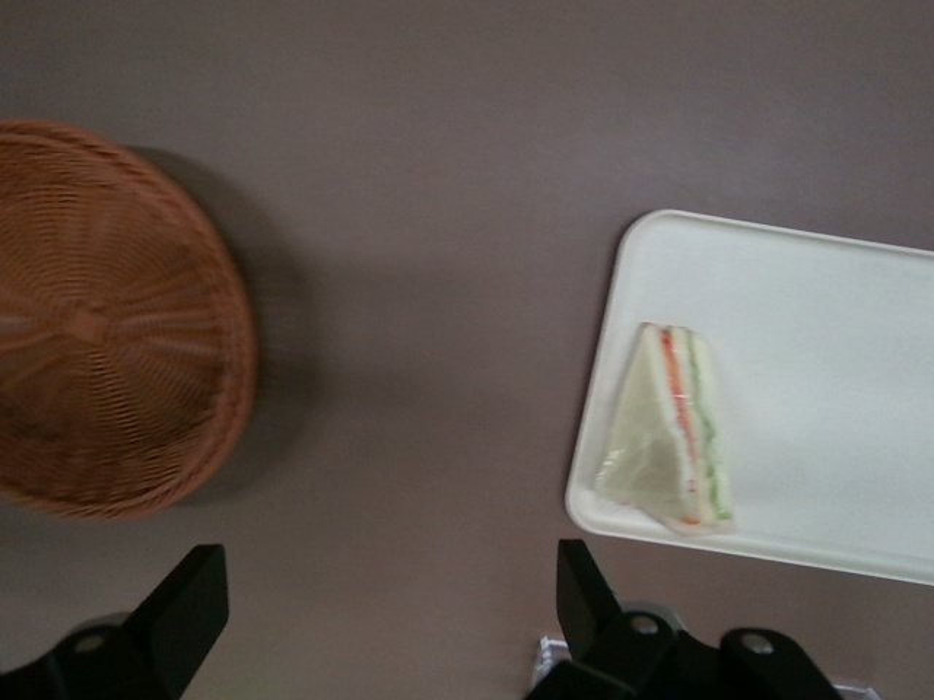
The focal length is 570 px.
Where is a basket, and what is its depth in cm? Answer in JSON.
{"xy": [102, 321], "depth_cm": 44.5}
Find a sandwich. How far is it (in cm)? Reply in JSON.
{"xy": [674, 430], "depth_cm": 44.7}
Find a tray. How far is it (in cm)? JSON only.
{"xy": [831, 336], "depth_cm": 42.6}
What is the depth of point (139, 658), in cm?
9.6
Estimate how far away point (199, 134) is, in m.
0.412
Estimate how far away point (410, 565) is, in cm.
49.1
